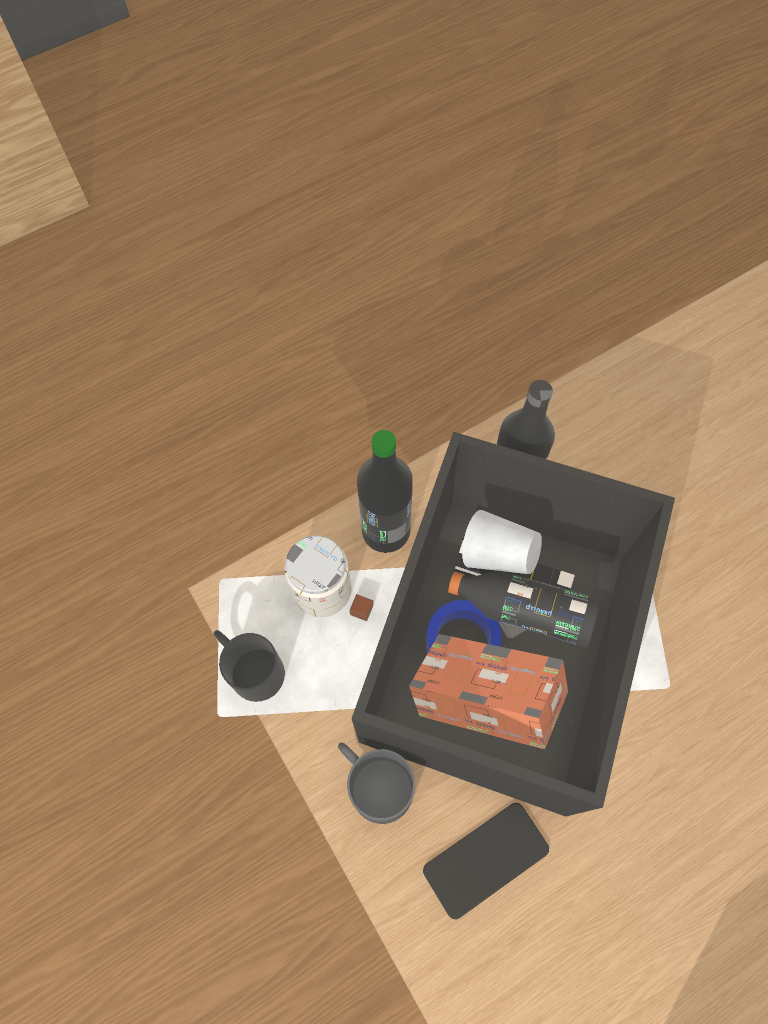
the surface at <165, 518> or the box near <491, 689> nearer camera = the box near <491, 689>
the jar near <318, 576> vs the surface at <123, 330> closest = the jar near <318, 576>
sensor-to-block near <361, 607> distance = 1223 millimetres
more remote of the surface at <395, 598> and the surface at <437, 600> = the surface at <437, 600>
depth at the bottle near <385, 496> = 1102 millimetres
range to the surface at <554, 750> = 1165 millimetres
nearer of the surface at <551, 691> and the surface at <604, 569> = the surface at <551, 691>
